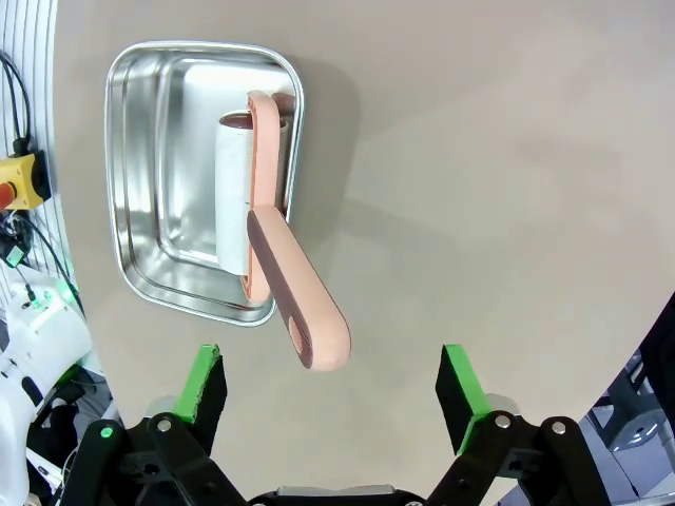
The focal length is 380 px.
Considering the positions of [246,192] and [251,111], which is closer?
[251,111]

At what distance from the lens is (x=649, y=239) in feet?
0.796

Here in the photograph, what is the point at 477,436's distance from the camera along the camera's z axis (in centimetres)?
8.8

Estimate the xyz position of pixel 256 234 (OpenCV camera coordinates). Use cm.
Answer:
(-4.2, -1.3, 19.6)

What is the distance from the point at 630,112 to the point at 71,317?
80.2 cm

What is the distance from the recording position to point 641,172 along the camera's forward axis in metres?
0.219

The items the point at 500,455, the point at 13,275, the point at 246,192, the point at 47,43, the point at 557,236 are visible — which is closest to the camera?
the point at 500,455

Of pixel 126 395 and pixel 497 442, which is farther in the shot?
pixel 126 395

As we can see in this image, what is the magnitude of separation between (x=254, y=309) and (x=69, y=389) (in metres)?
2.165

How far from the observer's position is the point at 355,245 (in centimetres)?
28.3

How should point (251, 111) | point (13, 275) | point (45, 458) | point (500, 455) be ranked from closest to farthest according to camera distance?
point (500, 455), point (251, 111), point (13, 275), point (45, 458)

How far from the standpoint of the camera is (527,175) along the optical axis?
0.782 feet

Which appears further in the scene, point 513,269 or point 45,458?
point 45,458

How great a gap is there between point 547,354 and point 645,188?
174mm

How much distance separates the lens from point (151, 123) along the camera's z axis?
9.47 inches

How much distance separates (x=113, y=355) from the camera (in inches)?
15.59

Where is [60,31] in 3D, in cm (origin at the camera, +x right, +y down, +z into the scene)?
(-23.0, -18.9, 21.4)

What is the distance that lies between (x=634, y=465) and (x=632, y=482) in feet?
0.260

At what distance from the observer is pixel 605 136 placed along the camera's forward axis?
213 mm

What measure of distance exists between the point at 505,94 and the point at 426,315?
0.181m

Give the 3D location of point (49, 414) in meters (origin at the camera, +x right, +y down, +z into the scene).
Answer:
(-1.587, 0.854, 1.540)

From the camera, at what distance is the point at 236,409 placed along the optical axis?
40.7 cm

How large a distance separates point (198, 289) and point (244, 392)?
0.534 feet
